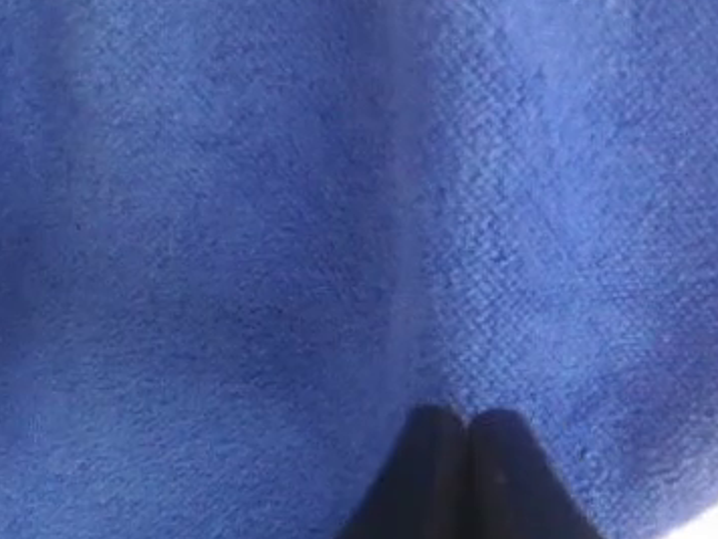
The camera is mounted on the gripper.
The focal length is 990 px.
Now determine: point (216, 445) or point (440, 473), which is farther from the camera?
point (216, 445)
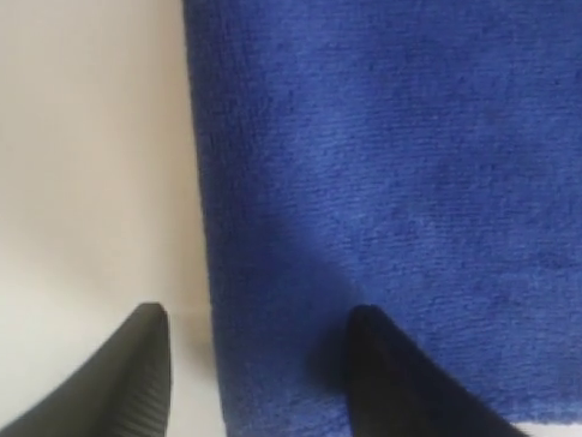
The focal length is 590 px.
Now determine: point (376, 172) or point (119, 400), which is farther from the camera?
point (376, 172)
